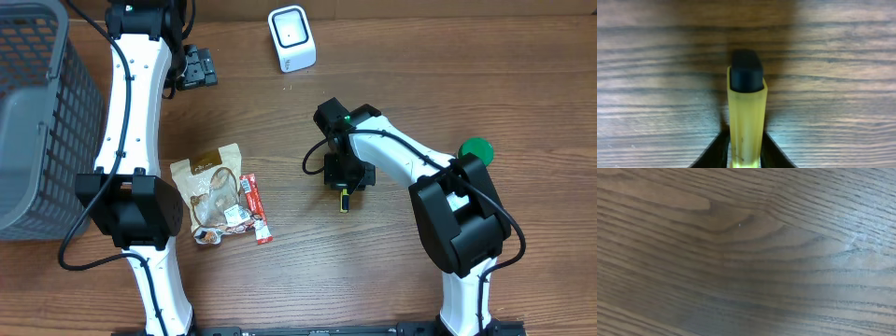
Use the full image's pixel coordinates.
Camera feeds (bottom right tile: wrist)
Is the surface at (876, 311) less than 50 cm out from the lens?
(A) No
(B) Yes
(B) Yes
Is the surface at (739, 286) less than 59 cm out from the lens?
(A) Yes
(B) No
(A) Yes
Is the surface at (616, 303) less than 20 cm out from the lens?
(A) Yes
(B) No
(B) No
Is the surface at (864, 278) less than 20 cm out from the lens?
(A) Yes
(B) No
(B) No
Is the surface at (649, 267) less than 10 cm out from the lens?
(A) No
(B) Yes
(A) No
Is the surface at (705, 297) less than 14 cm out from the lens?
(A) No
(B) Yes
(A) No
